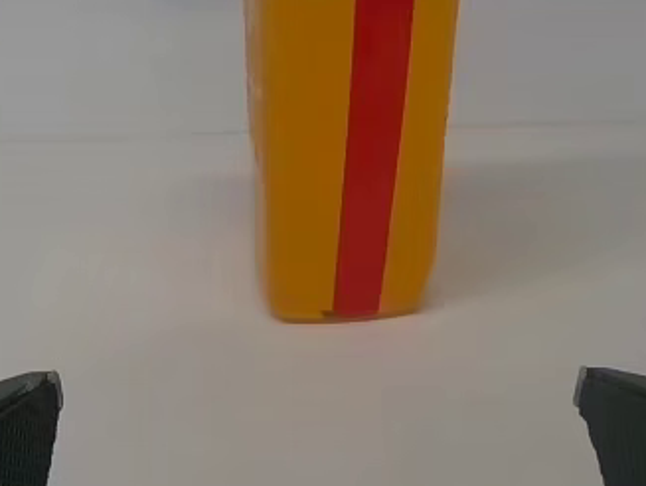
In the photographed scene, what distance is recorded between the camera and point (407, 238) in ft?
0.636

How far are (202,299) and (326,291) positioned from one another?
3.5 centimetres

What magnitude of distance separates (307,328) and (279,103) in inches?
2.27

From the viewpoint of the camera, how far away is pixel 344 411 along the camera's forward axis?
0.170 meters

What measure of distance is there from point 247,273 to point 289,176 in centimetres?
4.7

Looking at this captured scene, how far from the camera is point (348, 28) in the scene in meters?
0.169

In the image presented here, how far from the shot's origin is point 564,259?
0.227m

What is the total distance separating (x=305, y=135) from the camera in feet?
0.587

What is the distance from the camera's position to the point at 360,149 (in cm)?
18.1

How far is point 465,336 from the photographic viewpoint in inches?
7.67

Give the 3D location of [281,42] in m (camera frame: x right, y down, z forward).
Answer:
(-0.009, -0.042, 0.171)

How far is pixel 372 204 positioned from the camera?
0.188m

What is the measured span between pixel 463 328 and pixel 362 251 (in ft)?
0.106

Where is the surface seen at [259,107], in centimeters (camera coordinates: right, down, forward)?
(-1.5, -3.0, 18.2)

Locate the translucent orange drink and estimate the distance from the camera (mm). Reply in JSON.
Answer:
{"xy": [305, 147], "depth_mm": 180}
